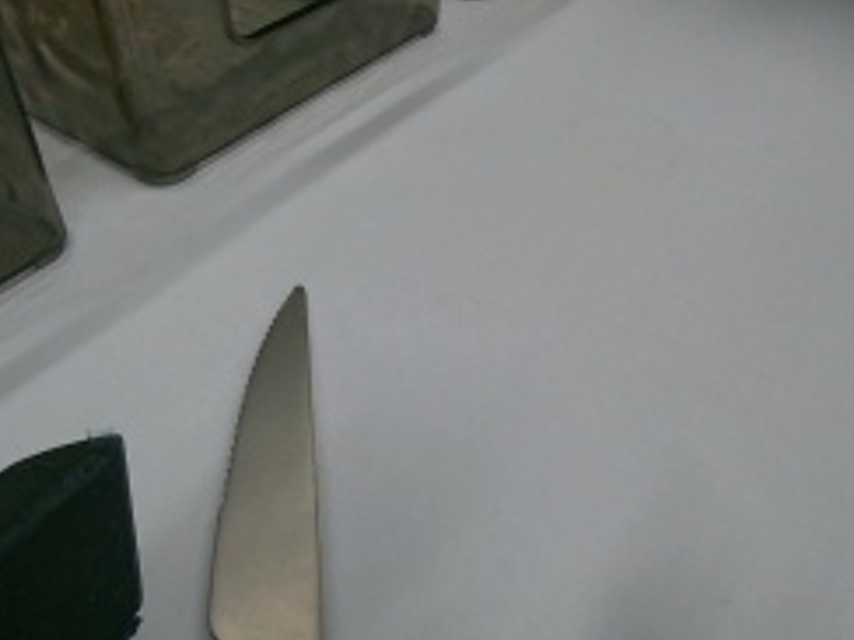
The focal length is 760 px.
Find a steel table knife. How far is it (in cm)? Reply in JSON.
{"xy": [281, 501], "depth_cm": 16.1}
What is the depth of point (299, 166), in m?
0.243
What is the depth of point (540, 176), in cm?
24.9
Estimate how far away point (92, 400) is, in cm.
17.8
